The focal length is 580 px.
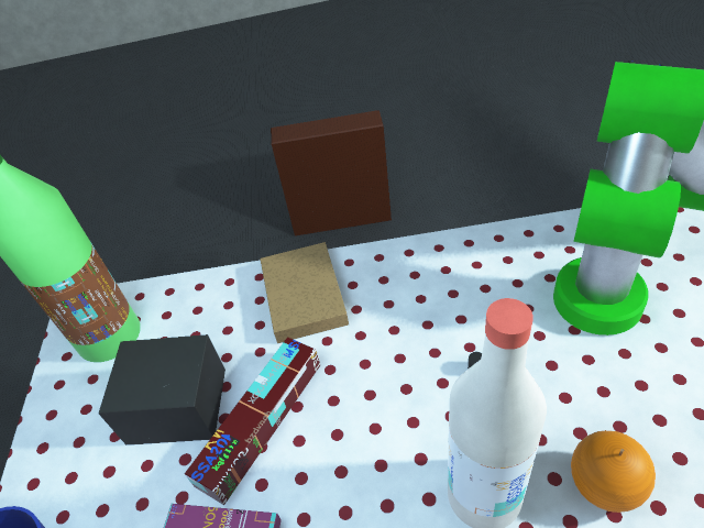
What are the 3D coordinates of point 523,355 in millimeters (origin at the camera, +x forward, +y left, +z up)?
(401, -117, -63)

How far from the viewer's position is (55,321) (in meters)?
0.72

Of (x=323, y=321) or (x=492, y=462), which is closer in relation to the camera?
(x=492, y=462)

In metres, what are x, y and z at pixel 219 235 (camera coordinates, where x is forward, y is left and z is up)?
(2.183, 0.495, 0.105)

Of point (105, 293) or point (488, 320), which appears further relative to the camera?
point (105, 293)

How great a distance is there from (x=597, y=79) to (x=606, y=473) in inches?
96.59

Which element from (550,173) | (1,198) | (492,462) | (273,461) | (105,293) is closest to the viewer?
(492,462)

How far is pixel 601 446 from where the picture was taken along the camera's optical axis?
1.831 feet

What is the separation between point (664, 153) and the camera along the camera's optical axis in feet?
1.94

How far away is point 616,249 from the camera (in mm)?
638

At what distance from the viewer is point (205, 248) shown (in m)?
2.15

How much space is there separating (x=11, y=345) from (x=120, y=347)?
1.51 metres

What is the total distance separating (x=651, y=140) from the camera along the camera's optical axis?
0.58 metres

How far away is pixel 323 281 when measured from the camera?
2.608ft

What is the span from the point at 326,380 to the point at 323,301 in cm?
10.6

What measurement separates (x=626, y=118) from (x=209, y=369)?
1.724 feet

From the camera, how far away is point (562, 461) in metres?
0.62
